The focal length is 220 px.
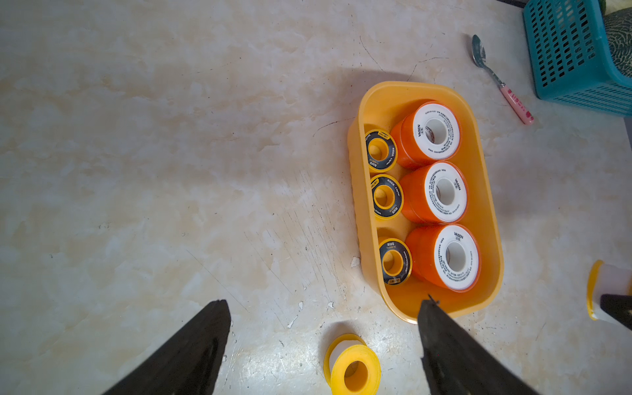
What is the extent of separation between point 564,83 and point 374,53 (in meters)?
0.328

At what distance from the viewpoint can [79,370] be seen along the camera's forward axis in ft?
0.636

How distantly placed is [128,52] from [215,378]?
31.2 centimetres

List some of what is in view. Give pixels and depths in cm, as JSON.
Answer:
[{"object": "spoon", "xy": [492, 73], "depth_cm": 38.3}]

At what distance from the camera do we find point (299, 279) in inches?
9.97

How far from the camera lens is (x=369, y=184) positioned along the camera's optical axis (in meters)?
0.221

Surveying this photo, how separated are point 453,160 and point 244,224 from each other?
0.277m

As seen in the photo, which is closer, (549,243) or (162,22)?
(162,22)

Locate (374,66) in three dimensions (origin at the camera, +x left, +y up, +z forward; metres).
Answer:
(-0.084, 0.172, 0.327)

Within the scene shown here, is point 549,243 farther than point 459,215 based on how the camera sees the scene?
Yes

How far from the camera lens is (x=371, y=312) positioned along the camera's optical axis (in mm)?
269

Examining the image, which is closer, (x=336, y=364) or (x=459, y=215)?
(x=336, y=364)

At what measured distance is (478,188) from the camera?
0.271 metres

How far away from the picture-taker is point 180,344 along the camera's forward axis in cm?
6.9

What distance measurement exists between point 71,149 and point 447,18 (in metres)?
0.552

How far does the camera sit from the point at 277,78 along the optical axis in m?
0.284

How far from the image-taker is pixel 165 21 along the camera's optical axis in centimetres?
25.8

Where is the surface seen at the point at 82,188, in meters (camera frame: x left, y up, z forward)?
(0.229, 0.002, 0.214)
